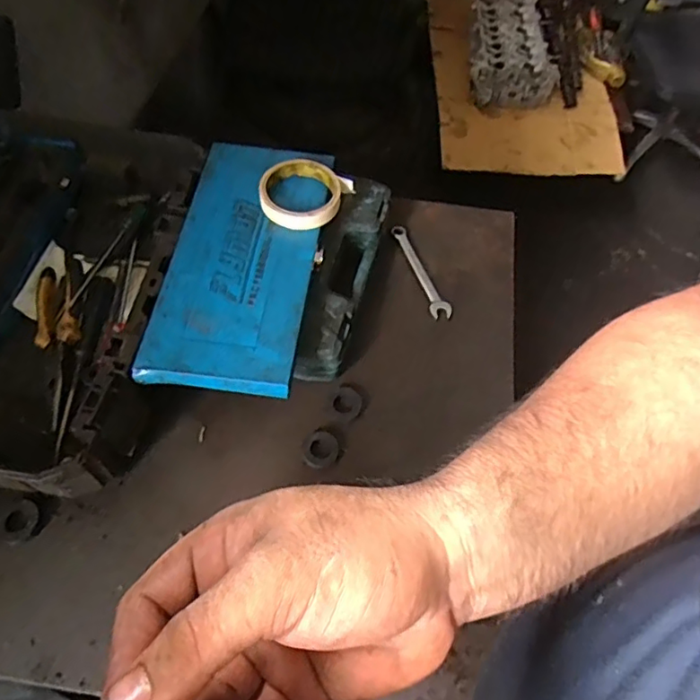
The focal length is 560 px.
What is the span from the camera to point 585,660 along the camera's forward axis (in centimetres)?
27.0

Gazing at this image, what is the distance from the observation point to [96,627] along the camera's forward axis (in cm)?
49.0

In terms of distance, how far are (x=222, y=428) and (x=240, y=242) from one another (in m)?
0.198

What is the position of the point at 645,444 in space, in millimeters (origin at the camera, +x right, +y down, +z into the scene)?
(126, 40, 239)

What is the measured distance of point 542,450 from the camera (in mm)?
224

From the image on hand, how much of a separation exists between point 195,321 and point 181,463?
0.146 meters

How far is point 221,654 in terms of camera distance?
6.40 inches

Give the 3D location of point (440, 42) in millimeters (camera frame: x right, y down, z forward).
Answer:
(264, -898, 1636)

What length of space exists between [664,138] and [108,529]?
6.450 ft

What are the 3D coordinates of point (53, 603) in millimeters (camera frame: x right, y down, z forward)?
(-261, 223, 493)

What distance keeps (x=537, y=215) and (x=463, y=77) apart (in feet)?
1.594

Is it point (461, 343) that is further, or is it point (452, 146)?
point (452, 146)

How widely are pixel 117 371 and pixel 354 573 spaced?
425mm

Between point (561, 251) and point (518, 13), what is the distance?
79.1 cm

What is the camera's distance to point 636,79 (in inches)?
68.21

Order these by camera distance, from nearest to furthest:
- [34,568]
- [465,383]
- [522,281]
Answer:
[34,568], [465,383], [522,281]

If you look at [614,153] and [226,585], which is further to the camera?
[614,153]

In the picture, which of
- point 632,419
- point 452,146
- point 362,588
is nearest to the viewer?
point 362,588

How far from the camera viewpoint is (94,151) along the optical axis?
0.705 metres

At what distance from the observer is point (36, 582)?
49.8cm

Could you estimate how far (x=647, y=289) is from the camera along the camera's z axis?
176.9 cm

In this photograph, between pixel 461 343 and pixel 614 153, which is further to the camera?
pixel 614 153

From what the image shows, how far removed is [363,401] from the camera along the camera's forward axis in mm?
605
